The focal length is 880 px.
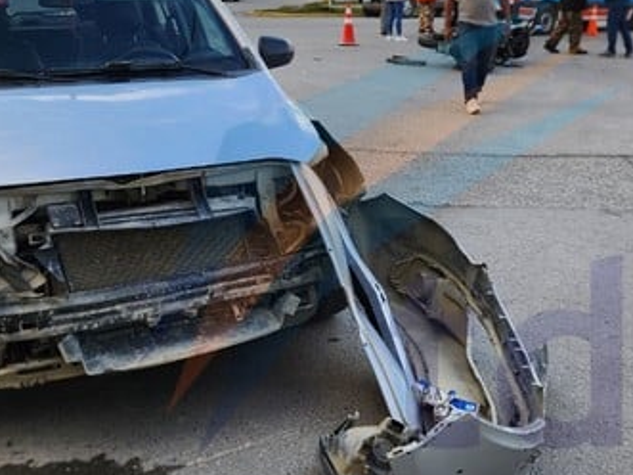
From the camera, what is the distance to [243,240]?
3.50 meters

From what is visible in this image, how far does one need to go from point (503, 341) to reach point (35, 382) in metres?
1.69

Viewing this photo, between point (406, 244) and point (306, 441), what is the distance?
0.96 m

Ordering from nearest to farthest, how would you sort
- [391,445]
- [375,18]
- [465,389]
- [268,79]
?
[391,445], [465,389], [268,79], [375,18]

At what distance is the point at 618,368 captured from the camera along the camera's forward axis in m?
3.91

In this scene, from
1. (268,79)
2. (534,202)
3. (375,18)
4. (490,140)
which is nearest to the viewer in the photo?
(268,79)

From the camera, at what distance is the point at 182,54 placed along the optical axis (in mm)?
4640

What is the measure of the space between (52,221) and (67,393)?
3.09 ft

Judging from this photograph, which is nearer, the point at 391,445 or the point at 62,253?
the point at 391,445

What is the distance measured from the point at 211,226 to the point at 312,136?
0.62 m

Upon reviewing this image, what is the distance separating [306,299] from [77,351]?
87cm

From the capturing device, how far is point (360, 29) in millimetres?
22322

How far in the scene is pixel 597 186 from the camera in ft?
22.8

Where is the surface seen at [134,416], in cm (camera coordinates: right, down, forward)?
(-72, 72, 367)

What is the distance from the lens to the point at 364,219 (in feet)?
12.9

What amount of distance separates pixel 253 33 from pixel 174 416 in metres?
18.7

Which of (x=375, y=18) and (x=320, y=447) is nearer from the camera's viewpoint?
(x=320, y=447)

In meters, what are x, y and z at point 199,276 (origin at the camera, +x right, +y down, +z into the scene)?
(-0.42, 0.14, 3.30)

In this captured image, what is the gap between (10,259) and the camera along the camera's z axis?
3137 millimetres

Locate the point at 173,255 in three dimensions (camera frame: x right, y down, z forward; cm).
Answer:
(-53, 7, 337)

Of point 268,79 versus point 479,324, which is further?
point 268,79

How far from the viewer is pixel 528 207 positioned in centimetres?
644

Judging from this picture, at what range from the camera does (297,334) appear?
428 cm
